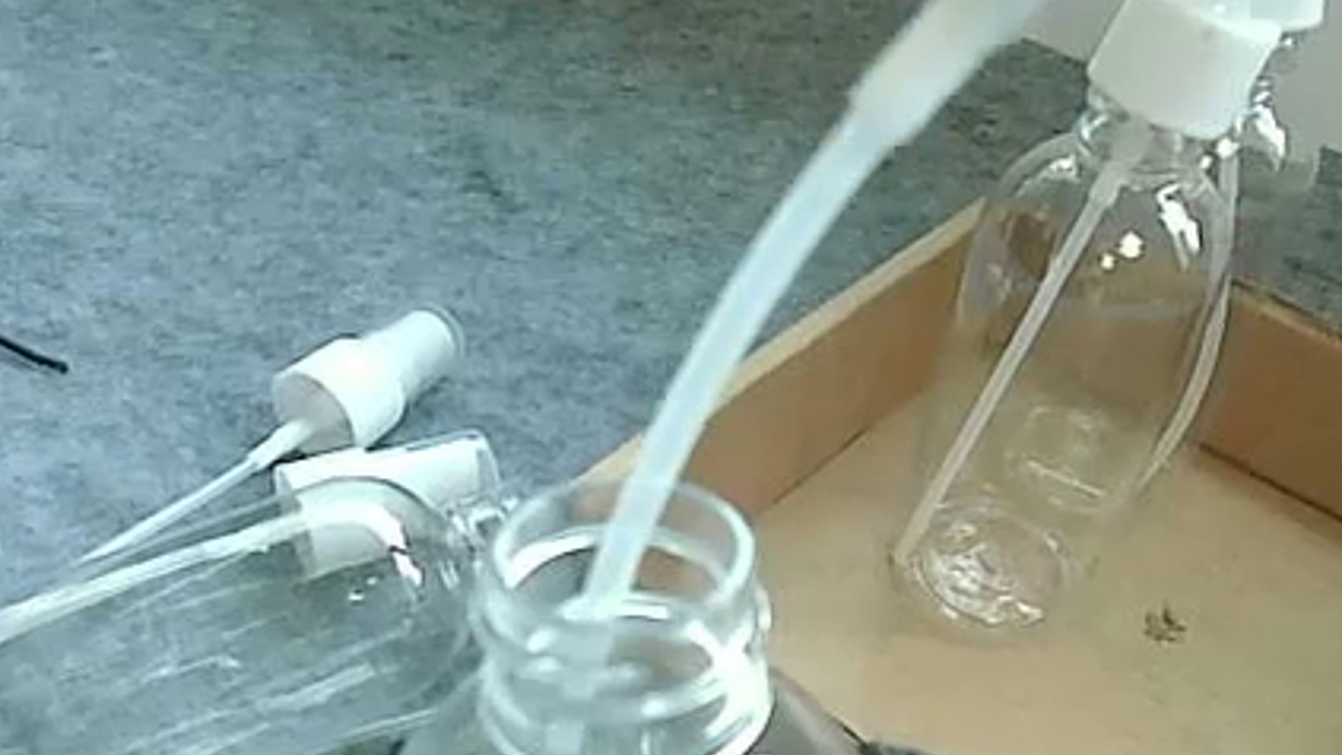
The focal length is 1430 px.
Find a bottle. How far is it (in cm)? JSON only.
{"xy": [1073, 366], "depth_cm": 24.1}
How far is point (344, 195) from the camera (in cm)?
37.5
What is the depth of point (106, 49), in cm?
41.9
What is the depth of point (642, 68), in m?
0.44
